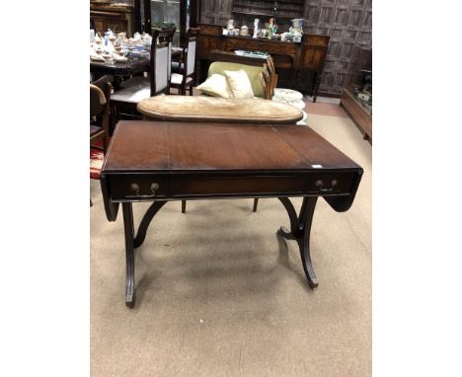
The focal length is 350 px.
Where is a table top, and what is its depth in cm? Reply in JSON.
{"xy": [220, 148], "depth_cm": 132.2}
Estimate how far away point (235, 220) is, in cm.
209.7
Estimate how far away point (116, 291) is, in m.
1.555
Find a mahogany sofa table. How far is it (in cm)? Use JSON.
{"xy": [223, 174], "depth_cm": 118.4}
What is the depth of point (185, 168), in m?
1.152
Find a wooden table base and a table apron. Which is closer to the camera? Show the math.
Wooden table base: pixel (294, 234), depth ≈ 179.7 cm
Table apron: pixel (228, 186), depth ≈ 122.3 cm
Compare the depths: 122.3 < 179.7
Closer to the camera: table apron
